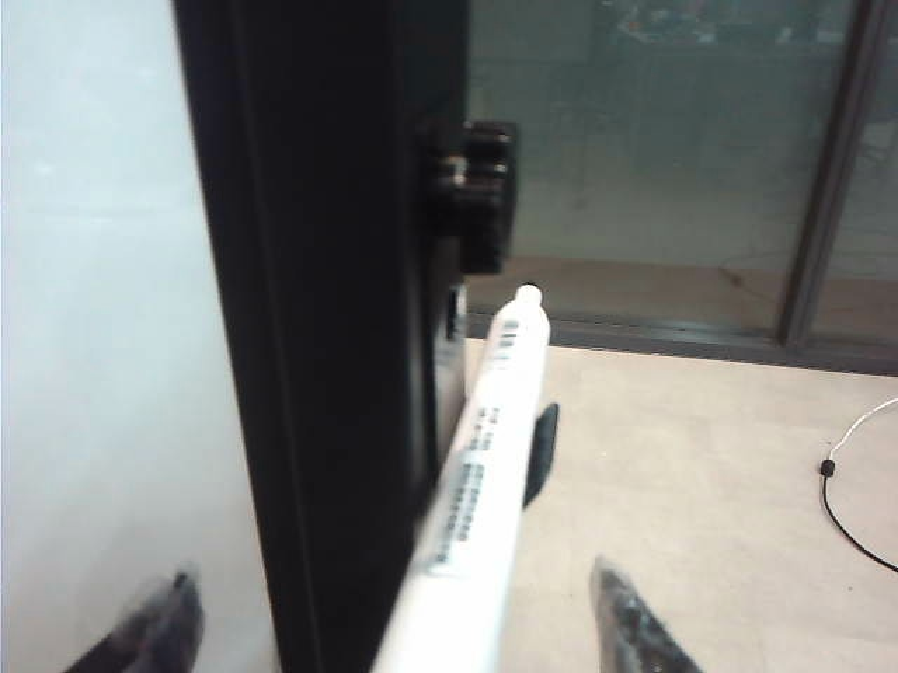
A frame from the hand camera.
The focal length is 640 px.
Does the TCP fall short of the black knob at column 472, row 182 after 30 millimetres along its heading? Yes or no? no
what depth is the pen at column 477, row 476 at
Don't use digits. one hundred three millimetres
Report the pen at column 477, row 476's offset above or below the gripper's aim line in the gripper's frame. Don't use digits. up: nine millimetres
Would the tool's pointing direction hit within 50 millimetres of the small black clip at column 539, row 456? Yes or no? yes
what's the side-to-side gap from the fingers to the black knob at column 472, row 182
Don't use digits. right: ten millimetres
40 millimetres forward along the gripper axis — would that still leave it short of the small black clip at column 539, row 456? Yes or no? no
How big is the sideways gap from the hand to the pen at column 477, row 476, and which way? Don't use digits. right: twelve millimetres
